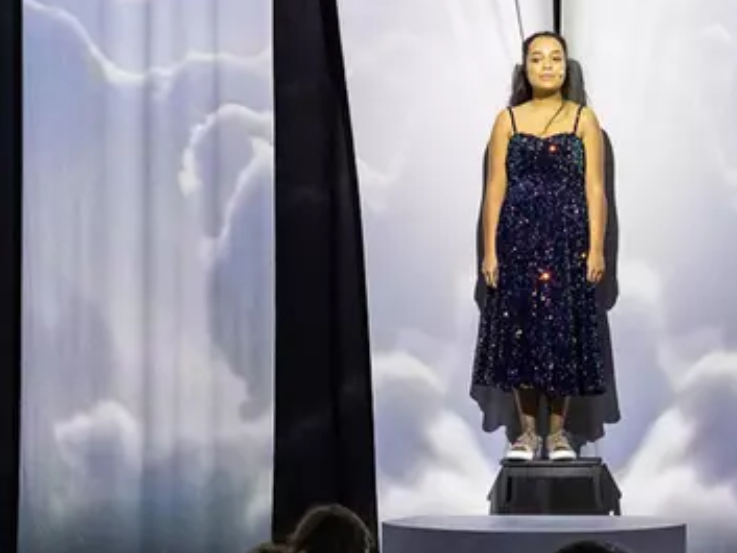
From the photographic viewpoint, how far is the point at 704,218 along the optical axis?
17.5 feet

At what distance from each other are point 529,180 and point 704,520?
3.87 feet

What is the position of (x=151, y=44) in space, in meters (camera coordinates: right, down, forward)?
(-0.65, -0.71, 5.48)

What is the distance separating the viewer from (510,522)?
447cm

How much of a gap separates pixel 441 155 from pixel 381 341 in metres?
0.62

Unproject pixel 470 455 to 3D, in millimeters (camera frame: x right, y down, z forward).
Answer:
(331, 575, 5568)

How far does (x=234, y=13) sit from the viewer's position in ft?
18.0

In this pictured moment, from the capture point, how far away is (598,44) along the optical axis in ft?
18.3

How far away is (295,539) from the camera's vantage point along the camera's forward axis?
10.3 feet

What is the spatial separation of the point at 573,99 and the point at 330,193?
2.67ft

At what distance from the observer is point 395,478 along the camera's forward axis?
5.53 meters

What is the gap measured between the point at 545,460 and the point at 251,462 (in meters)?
0.97

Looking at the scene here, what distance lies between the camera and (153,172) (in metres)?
5.47

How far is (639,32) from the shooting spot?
5465 mm

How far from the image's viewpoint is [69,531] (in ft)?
17.9

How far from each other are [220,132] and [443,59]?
2.42ft

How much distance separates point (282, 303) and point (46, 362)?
2.44ft

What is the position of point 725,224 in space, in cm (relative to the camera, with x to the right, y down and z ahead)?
(110, -16, 528)
